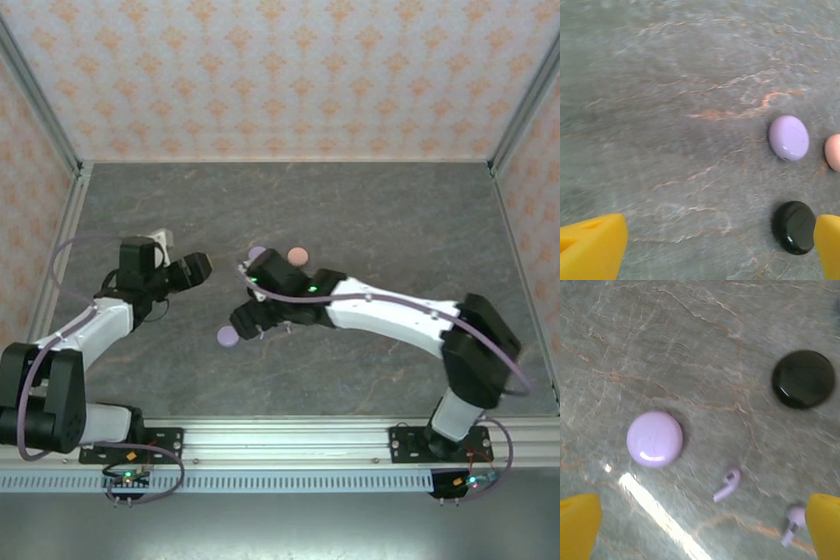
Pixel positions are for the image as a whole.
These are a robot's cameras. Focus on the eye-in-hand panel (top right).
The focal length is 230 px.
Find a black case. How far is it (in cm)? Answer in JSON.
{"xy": [794, 226], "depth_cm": 21.2}
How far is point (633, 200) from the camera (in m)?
0.162
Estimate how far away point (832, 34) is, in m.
0.386
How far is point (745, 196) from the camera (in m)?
0.213
